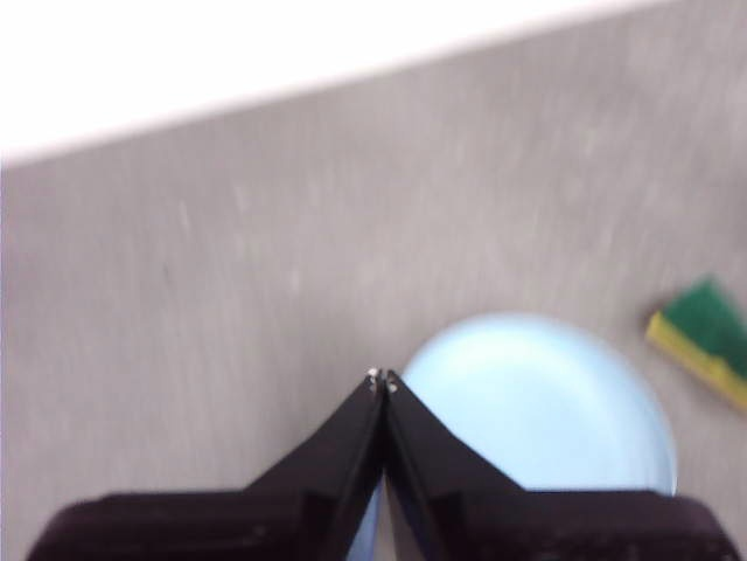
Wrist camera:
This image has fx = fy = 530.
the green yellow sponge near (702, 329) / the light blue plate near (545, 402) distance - 6 inches
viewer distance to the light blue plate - 17 inches
